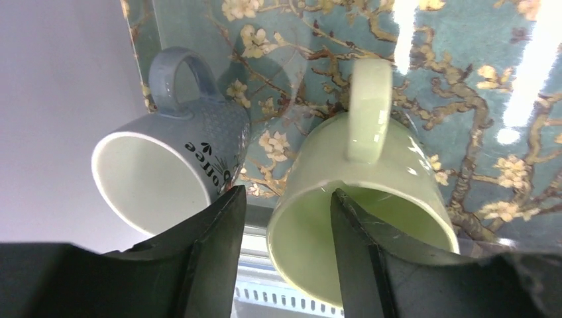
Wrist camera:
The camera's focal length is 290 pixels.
Q: Were the wrist camera rolled upside down about its lens axis, would the green mug near (390, 169) show up to the right or left of the grey mug near (199, 132)? Return JSON.
A: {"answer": "left"}
Q: If something is placed just right of the green mug near (390, 169) in the picture, is it on the side of the green mug near (390, 169) that faces the grey mug near (199, 132)? Return JSON.
A: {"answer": "no"}
Q: If you read the photo like a line of Hebrew text, does the flowered tray near (477, 67) come before or after the middle? Return JSON.
A: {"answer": "before"}
